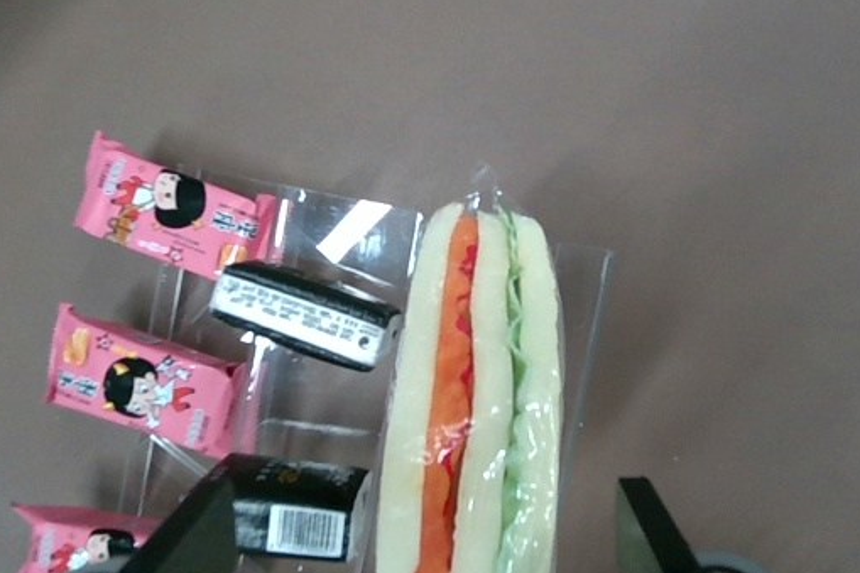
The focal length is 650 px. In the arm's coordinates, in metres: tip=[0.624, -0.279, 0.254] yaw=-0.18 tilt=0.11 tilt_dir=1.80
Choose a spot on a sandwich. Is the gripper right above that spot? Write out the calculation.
Sandwich: pixel (473, 430)
Going straight down, the gripper lands at: (445, 437)
Offset right in the image ≈ 0.008 m
Offset up in the image ≈ 0.001 m
Image right, in the arm's axes = (cos(yaw), sin(yaw)) = (cos(-0.18), sin(-0.18)) = (0.984, -0.179)
Image up, in the arm's axes = (-sin(yaw), cos(yaw)) = (0.179, 0.984)
Move = offset right × image right + offset up × image up = 0.008 × (0.984, -0.179) + 0.001 × (0.179, 0.984) = (0.008, 0.000) m
New position = tip + move = (0.624, -0.279) + (0.008, 0.000) = (0.632, -0.279) m
Distance to move = √(0.008² + 0.000²) = 0.008 m
Lined up (within 0.02 m)? 0.008 < 0.02, so yes
